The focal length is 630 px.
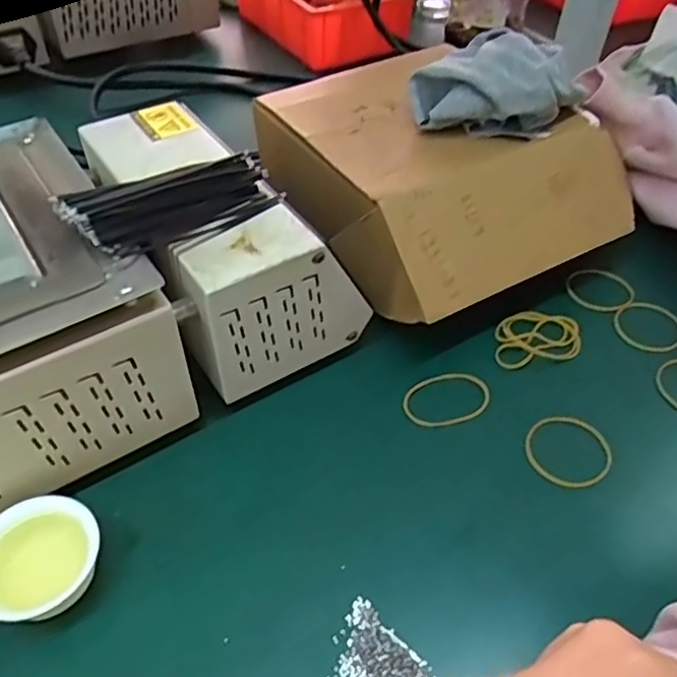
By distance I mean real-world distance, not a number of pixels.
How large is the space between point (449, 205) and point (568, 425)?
14.4 cm

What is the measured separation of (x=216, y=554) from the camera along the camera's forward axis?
31.5 cm

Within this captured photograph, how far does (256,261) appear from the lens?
0.305m

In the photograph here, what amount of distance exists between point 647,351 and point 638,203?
0.125 metres

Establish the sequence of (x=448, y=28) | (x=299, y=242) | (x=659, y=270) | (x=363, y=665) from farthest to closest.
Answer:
(x=448, y=28)
(x=659, y=270)
(x=299, y=242)
(x=363, y=665)

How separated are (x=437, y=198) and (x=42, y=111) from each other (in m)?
0.458

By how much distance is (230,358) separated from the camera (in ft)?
1.077

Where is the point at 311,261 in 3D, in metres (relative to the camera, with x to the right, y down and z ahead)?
(-0.014, -0.039, 0.318)

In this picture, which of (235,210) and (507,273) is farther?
(507,273)

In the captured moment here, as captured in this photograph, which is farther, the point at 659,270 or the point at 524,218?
the point at 659,270

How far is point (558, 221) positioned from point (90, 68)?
1.736ft

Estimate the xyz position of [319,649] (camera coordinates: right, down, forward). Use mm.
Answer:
(-8, 136, 275)

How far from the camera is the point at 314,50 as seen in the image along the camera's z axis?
631 millimetres

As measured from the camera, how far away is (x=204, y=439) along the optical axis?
346 millimetres

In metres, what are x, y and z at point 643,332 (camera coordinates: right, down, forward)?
(0.196, -0.004, 0.403)

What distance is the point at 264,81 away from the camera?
643 millimetres

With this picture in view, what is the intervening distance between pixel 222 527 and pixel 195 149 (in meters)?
0.215

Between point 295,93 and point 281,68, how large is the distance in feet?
1.058

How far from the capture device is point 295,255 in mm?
309

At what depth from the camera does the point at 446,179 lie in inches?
14.97

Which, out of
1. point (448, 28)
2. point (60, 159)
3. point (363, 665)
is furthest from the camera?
point (448, 28)

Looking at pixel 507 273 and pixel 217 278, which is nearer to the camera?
pixel 217 278

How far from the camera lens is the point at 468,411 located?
0.361 metres
